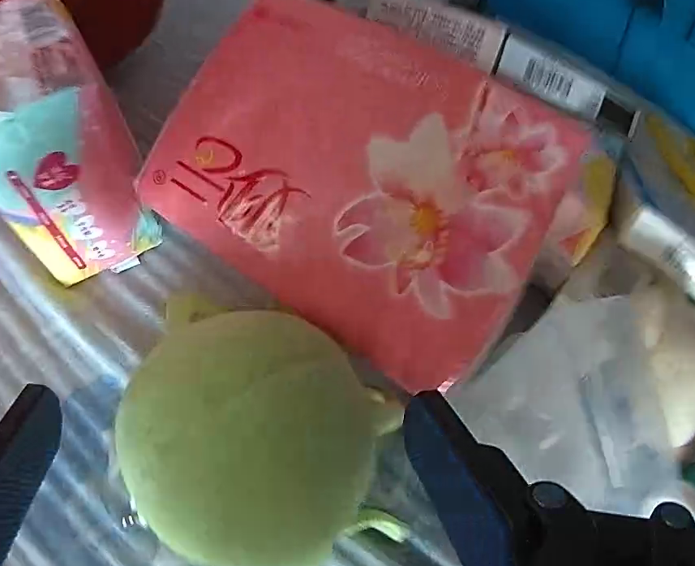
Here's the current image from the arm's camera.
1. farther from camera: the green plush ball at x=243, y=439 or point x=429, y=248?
point x=429, y=248
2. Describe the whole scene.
A round, light green plush-looking object sits between the dark jaws of a gripper on a shiny, striped grey surface. Beyond it lies a pink packet printed with white and pink flowers, with a colourful packet on the left. Boxes with barcodes, clear plastic packaging and something blue fill the right side and the top.
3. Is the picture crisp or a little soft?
A little soft and grainy
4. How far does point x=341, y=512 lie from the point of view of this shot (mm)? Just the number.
106
